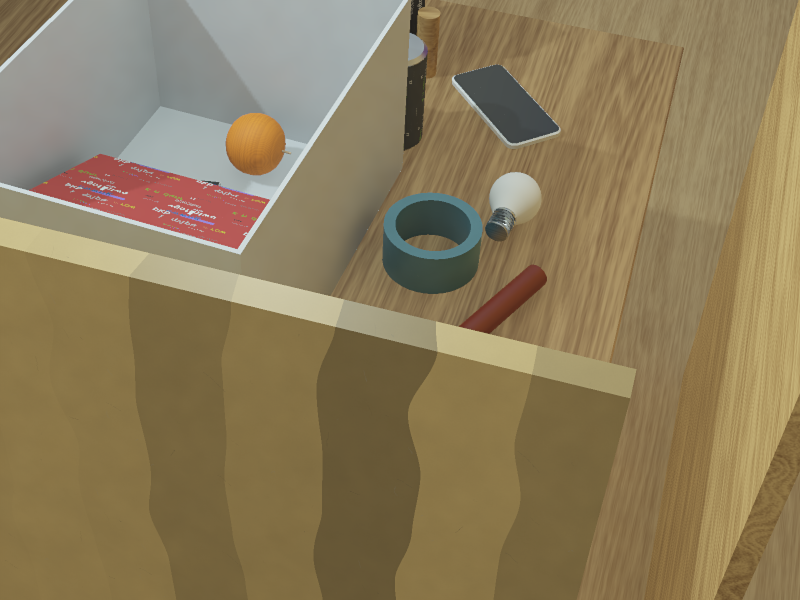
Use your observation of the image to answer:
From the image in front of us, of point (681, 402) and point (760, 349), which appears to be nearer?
point (760, 349)

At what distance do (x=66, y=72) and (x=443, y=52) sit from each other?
0.507 m

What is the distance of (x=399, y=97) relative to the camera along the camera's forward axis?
4.208 ft

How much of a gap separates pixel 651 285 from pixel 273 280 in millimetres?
1205

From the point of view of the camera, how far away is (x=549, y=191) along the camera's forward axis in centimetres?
136.0

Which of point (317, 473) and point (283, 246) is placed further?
point (283, 246)

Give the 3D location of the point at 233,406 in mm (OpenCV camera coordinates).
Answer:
(-95, 61, 707)

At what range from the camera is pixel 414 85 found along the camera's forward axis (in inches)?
52.54

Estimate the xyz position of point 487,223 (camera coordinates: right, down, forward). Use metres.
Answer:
(0.090, -0.078, 1.272)

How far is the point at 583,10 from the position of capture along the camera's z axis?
2724mm

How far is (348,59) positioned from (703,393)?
606 millimetres

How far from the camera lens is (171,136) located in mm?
1396

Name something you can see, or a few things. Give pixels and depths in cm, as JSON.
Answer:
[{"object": "bulb", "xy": [512, 204], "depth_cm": 127.7}, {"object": "phone", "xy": [506, 106], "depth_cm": 145.1}]

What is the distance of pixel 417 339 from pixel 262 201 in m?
0.629

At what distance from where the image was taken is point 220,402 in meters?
0.708

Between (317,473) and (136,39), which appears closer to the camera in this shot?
(317,473)

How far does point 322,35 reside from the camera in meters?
1.286

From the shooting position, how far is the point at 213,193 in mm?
1230
